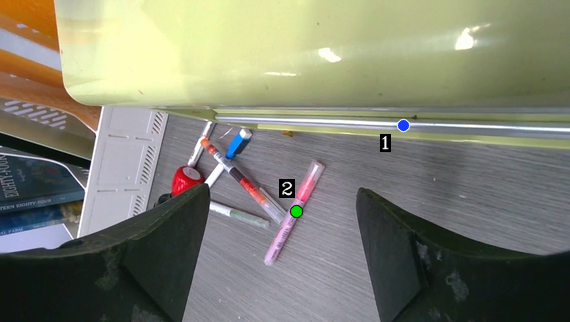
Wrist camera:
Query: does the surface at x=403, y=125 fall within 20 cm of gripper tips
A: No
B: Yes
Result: B
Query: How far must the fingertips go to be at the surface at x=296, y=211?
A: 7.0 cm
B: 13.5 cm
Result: B
